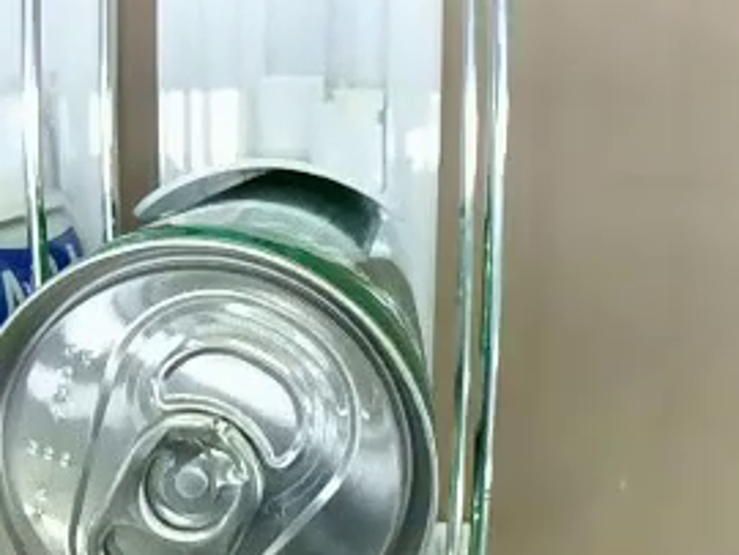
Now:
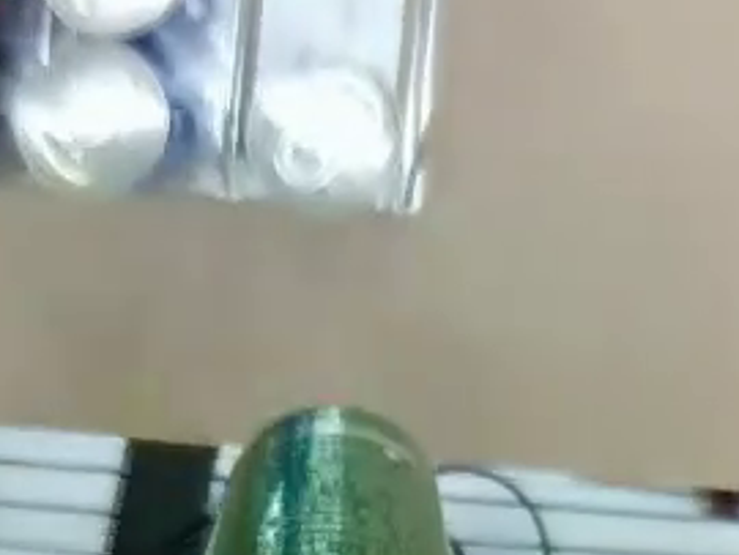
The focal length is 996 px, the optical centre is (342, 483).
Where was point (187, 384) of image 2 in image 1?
out of view
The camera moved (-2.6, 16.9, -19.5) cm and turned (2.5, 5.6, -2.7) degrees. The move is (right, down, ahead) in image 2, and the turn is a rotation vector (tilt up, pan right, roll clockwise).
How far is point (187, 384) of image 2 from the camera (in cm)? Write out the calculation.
Same point in image 1: out of view, so can't triangulate
Estimated depth ≈ 48.1 cm
